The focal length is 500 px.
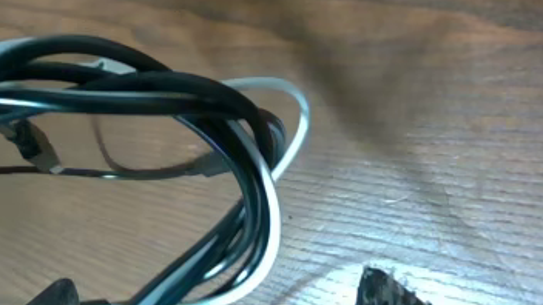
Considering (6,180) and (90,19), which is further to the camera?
(6,180)

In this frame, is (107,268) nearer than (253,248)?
No

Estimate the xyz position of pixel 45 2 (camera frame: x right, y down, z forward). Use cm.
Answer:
(-15.2, -10.1, 31.8)

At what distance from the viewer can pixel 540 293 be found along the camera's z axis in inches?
7.53

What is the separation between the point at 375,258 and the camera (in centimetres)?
22.0

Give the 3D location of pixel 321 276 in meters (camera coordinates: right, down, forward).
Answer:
(0.022, 0.056, 0.232)

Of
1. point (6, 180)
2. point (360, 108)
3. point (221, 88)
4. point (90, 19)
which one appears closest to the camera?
point (221, 88)

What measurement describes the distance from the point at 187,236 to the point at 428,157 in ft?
0.428

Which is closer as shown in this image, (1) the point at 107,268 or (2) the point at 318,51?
(2) the point at 318,51

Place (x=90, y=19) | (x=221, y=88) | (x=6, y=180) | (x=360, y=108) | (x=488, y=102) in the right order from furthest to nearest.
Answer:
(x=6, y=180) → (x=90, y=19) → (x=360, y=108) → (x=488, y=102) → (x=221, y=88)

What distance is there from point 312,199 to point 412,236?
1.79 inches

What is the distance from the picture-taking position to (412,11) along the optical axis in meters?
0.207

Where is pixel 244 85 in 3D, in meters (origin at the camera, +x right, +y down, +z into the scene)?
(-0.014, -0.033, 0.245)

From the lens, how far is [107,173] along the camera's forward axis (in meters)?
0.297

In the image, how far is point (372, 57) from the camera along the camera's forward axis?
215 mm

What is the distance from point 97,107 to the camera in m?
0.108

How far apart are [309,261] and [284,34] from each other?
10.5 cm

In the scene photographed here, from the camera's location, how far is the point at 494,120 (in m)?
0.195

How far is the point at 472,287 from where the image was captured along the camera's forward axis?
0.663 ft

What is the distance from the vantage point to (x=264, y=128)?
13.5cm

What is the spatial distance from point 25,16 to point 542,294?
13.16 inches

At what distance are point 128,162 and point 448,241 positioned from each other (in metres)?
0.175

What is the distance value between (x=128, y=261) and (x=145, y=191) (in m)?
0.045
